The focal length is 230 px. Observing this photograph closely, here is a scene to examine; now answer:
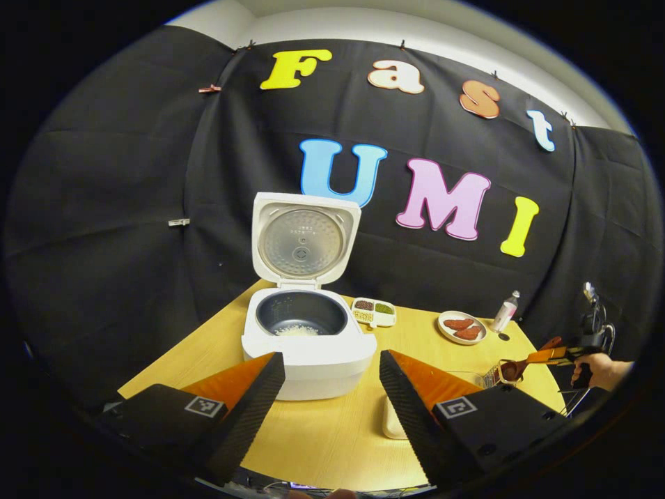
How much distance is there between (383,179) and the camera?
766mm

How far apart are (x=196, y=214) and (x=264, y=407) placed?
3.204 ft

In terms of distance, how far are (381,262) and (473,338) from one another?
482 millimetres

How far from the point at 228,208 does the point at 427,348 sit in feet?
3.13

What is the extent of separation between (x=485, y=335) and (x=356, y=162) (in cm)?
84.9

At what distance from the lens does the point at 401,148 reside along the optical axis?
72.2 cm

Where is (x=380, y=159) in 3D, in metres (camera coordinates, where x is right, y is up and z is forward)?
(0.177, 0.373, 0.745)

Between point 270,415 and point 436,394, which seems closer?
point 436,394

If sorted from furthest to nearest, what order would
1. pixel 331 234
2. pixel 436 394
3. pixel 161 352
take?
1. pixel 161 352
2. pixel 331 234
3. pixel 436 394

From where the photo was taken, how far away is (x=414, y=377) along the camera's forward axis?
0.10 metres

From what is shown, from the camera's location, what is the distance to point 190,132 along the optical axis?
2.258 feet

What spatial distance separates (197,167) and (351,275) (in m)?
0.85

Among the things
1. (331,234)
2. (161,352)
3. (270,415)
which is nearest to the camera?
(270,415)

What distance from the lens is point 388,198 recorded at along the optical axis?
78.3 cm

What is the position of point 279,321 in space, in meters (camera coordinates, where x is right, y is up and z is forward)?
(-0.134, -0.207, 0.526)

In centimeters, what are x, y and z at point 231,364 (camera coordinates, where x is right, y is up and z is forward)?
(-22.8, -29.5, 40.3)

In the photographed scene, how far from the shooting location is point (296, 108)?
720 millimetres

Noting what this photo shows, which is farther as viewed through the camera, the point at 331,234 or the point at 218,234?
the point at 218,234

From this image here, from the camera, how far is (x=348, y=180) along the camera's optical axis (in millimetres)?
785

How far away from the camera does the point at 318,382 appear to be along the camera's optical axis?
30.6 cm

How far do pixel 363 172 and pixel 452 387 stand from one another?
79.9 cm

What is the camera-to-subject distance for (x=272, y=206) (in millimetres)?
440

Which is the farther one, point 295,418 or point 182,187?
point 182,187
